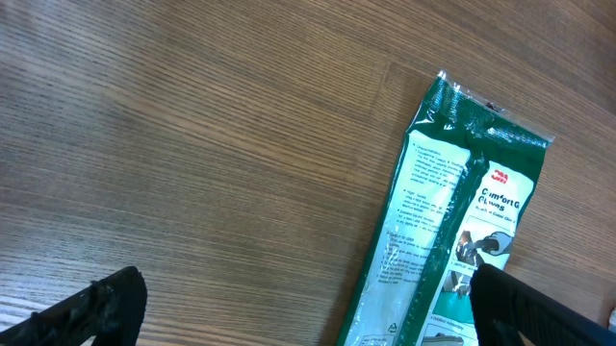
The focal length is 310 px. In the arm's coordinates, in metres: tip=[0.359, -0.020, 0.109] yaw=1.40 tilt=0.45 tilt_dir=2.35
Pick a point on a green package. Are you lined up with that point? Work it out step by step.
Green package: pixel (465, 178)
Where the gripper would land: (256, 207)
Gap right in the picture ≈ 0.159 m
Gap up in the picture ≈ 0.018 m
Picture right, in the arm's axes = (cos(yaw), sin(yaw)) = (cos(1.40), sin(1.40)) = (0.170, 0.985)
Picture up, in the arm's axes = (-sin(yaw), cos(yaw)) = (-0.985, 0.170)
Move = gap right · picture right + gap up · picture up = 0.159 · (0.170, 0.985) + 0.018 · (-0.985, 0.170) = (0.009, 0.160) m
New position = tip + move = (0.359, -0.020) + (0.009, 0.160) = (0.368, 0.140) m
Distance to move = √(0.009² + 0.160²) = 0.160 m
Lined up (within 0.02 m)? 0.160 ≥ 0.02, so no
